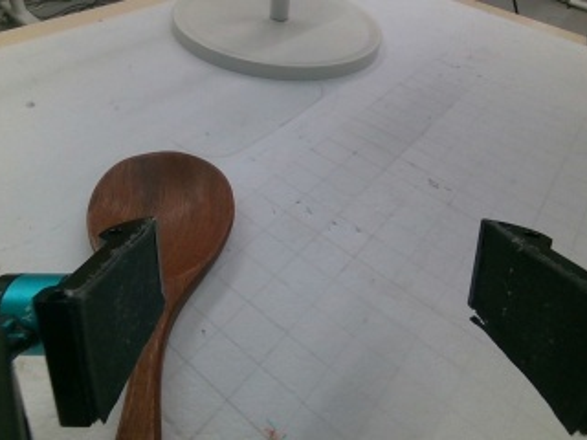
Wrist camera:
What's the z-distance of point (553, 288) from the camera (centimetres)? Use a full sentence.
Point (553, 288) has a depth from the camera of 7.5 cm.

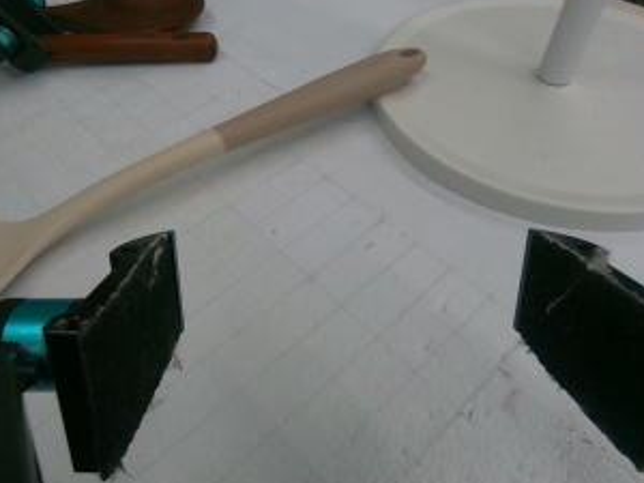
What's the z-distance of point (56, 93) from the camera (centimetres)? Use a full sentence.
Point (56, 93) has a depth from the camera of 29.0 cm.

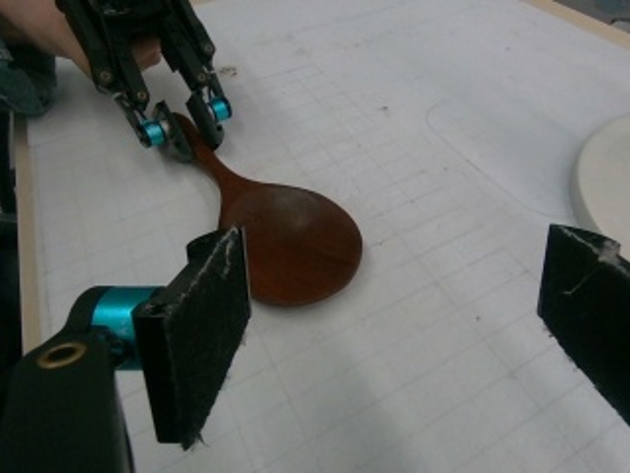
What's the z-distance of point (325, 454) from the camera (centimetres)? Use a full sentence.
Point (325, 454) has a depth from the camera of 17.8 cm.

